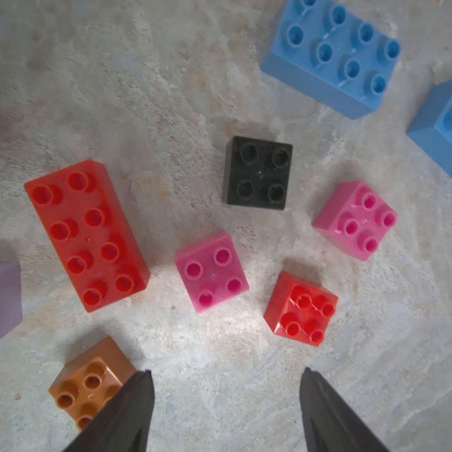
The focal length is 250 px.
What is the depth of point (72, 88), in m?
0.120
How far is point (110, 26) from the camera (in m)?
0.118
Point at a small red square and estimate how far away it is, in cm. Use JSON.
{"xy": [300, 309], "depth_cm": 14.4}
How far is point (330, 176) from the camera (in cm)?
15.0
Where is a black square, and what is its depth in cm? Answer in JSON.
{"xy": [259, 171], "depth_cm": 13.0}
